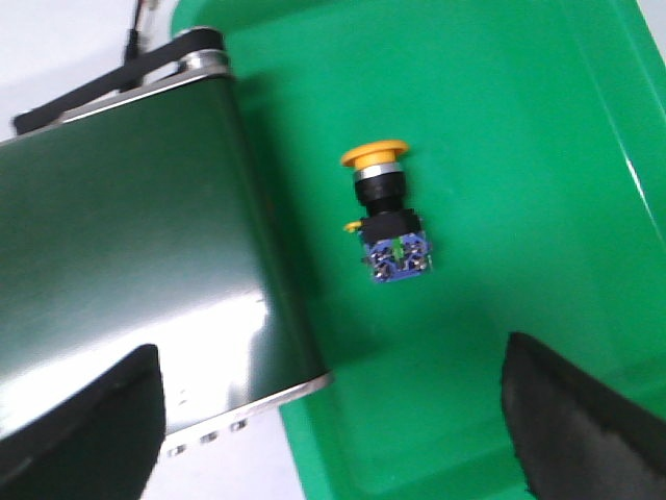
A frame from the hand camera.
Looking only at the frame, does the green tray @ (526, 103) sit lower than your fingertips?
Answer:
no
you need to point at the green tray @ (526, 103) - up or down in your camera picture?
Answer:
up
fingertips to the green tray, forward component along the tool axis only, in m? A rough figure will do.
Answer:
0.22
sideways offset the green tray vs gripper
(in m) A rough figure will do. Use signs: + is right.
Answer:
0.12
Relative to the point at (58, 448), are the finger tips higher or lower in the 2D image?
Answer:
higher
